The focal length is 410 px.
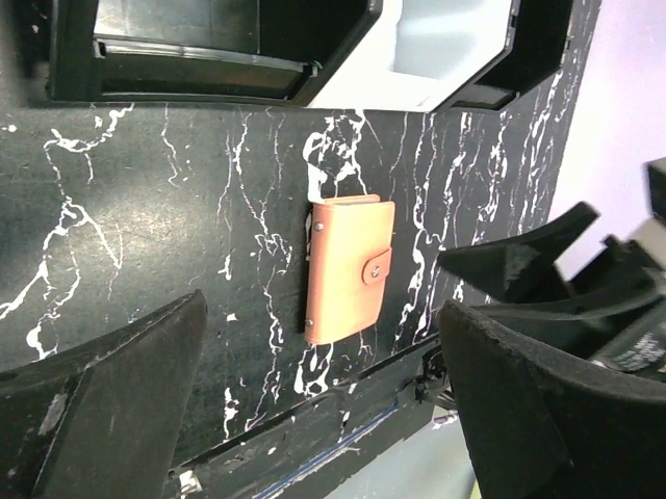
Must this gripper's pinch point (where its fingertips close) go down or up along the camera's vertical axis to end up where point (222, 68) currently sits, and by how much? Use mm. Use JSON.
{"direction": "up", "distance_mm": 96}

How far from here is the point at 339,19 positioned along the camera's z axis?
18.1 centimetres

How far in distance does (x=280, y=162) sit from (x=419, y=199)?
0.168 metres

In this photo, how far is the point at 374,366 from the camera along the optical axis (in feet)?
1.330

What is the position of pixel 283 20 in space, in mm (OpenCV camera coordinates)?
(-21, -118, 205)

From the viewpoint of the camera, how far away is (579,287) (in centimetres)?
28.7

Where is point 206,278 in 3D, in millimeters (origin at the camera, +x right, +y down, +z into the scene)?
(-70, 15, 240)

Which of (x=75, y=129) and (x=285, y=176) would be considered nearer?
(x=75, y=129)

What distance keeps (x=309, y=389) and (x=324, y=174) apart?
17.8cm

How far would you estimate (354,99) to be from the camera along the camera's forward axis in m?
0.236

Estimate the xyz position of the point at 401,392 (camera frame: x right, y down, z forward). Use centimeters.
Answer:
(8.5, 15.7, 45.6)

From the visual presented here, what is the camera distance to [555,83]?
20.93 inches

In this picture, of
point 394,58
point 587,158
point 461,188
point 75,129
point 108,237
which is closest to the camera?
point 75,129

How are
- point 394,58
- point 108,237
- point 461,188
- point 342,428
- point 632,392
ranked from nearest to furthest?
point 632,392 → point 108,237 → point 394,58 → point 342,428 → point 461,188

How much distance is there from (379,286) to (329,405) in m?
0.126

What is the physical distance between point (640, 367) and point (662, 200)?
0.101 metres

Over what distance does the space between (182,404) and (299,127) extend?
185 mm

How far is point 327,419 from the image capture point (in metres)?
0.374

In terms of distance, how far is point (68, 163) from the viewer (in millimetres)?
175

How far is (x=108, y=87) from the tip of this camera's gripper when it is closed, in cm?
11.3

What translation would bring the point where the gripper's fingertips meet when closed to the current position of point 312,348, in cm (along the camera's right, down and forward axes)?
(-0.8, 5.8, 17.8)

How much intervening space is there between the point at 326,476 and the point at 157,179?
32.6 centimetres

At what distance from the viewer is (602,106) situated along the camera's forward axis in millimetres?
613

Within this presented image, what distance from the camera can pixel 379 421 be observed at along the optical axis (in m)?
0.439

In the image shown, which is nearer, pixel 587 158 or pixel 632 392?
pixel 632 392

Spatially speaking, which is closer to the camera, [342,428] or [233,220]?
[233,220]

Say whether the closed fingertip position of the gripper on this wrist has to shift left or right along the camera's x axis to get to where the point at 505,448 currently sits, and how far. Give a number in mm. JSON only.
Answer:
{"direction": "right", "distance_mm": 43}
